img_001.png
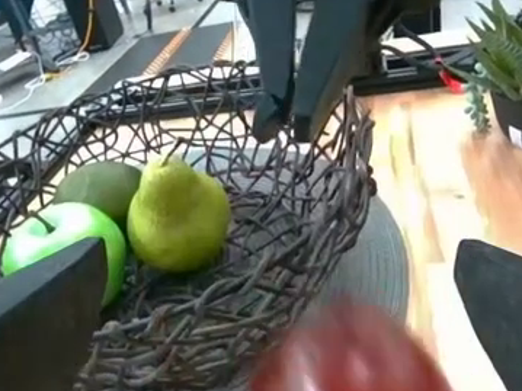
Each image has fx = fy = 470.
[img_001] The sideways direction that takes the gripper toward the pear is left.
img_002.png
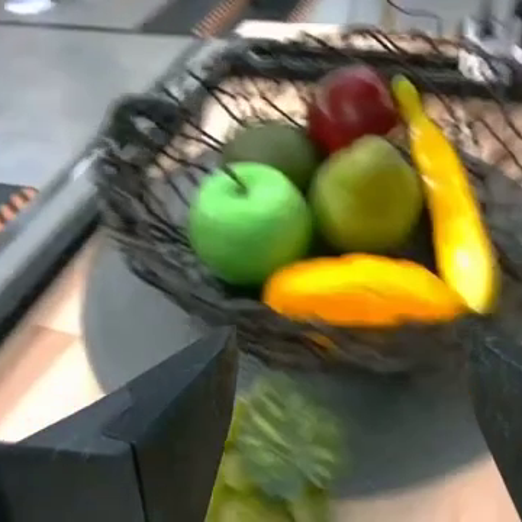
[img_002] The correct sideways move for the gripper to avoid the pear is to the left.
